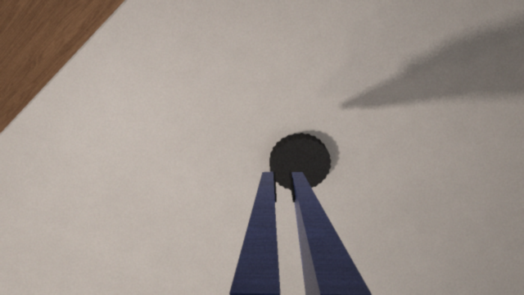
The spot at (93, 285) sits 13.6 in from the gripper's fingertips.
The forward distance from the fingertips along the gripper's pointing direction to the spot at (151, 21) is 3.0 in.
The separation between the fingertips and the cap measures 3.0 in.
Taken left-right from the claw, the spot at (155, 206) is located 5.2 in left.
Counting only the direction the gripper points, the spot at (155, 206) is ahead of the jaw tips by 3.1 in.
